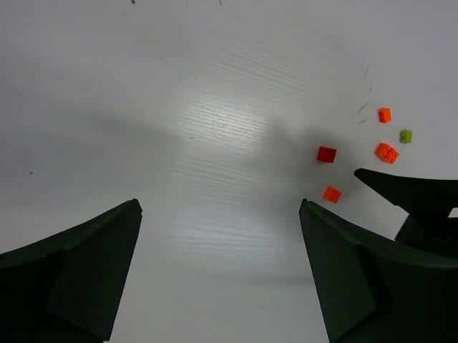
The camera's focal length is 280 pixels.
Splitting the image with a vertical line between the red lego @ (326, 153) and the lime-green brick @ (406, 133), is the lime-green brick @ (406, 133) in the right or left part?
Right
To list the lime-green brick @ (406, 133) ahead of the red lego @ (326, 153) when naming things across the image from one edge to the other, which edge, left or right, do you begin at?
Right
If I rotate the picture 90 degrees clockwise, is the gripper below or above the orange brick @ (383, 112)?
Above
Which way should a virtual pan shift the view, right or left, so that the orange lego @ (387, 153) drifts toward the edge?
Left
